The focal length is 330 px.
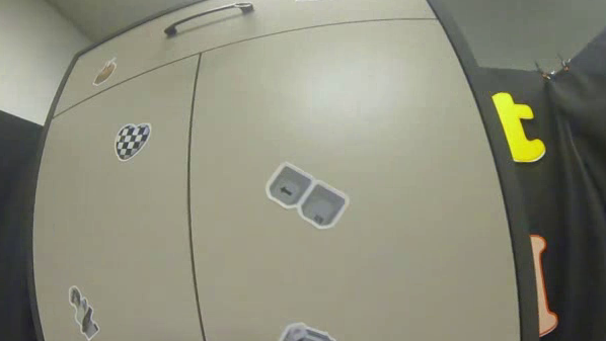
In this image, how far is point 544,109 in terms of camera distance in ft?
2.791

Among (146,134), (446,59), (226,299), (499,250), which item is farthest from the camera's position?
(146,134)

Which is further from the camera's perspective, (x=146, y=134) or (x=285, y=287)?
(x=146, y=134)

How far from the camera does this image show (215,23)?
1.214 ft

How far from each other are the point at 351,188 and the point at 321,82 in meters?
0.120

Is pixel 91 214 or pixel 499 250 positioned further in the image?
pixel 91 214

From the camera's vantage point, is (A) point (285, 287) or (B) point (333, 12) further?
(B) point (333, 12)

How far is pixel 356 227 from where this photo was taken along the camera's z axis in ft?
0.763

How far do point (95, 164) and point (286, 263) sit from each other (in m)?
0.263

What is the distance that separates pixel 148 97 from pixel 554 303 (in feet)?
3.307

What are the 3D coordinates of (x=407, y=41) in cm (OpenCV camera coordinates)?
(9.6, -15.3, 29.2)

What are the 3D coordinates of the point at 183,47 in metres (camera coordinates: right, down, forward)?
(-0.150, -0.184, 0.363)

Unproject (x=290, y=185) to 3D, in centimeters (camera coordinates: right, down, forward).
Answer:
(-1.0, 1.3, 25.7)

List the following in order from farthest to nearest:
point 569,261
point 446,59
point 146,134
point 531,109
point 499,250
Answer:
point 531,109
point 569,261
point 146,134
point 446,59
point 499,250

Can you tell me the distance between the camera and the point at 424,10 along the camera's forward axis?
1.019 ft

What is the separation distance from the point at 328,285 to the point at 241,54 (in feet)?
0.914

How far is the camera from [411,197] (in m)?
0.231

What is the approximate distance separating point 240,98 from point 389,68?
0.140 metres

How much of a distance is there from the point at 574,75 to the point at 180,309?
120.9 centimetres

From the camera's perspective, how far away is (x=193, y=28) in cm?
37.8

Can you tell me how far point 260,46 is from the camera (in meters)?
0.329

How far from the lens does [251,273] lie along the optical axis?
0.776 ft

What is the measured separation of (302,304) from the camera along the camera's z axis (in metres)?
0.219
